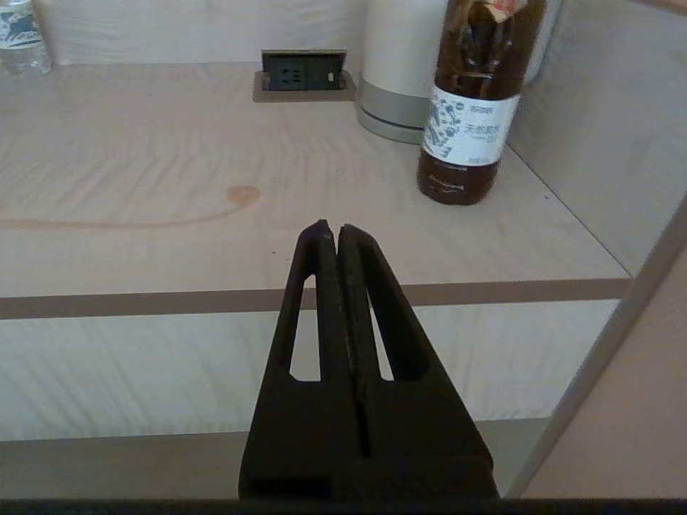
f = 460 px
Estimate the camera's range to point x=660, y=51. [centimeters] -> 35 centimeters
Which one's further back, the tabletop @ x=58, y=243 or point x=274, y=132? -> Point x=274, y=132
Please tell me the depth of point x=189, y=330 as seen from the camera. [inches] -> 14 inches
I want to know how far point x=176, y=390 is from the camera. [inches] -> 15 inches
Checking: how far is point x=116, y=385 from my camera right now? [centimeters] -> 37 centimeters
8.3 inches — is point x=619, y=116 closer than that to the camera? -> No
